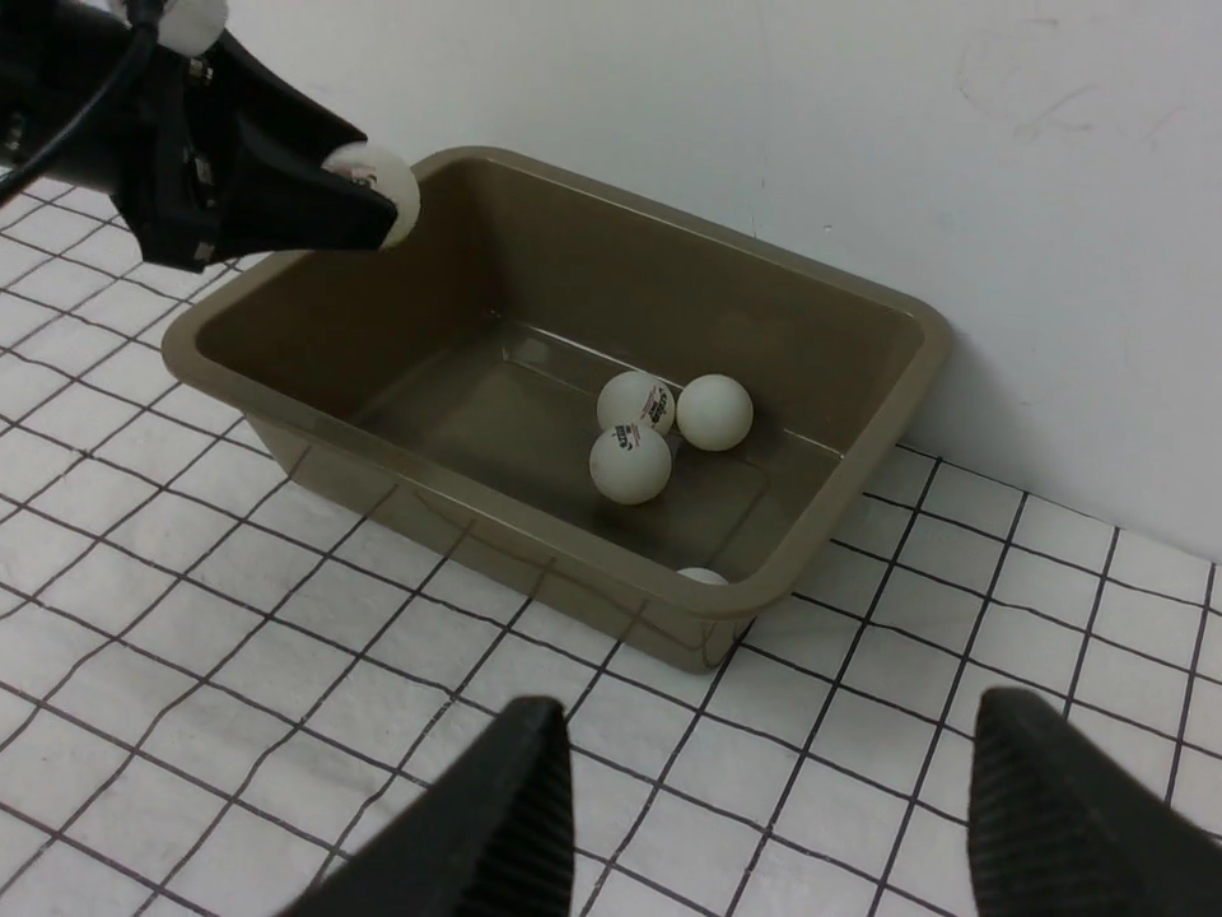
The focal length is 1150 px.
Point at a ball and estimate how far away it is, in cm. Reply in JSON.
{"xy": [630, 460], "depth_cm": 54.9}
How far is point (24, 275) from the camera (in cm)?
65.7
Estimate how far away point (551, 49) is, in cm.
57.1
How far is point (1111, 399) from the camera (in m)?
0.544
